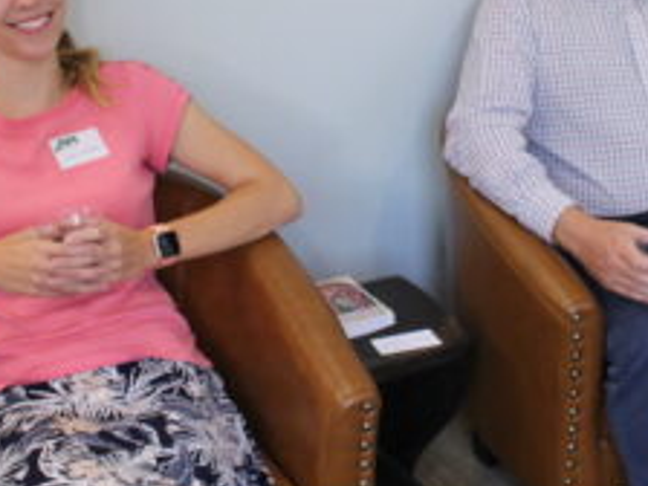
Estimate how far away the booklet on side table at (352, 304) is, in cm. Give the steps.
Edges: (341, 275), (375, 334)
Physical size ≈ 13.1 cm
Size in pixels = √((375 − 341)² + (334 − 275)²) = 68 px
Focal length ≈ 1300 px
Depth = focal length × physical size / size in pixels = 1300 × 13.1 / 68 = 250.4 cm
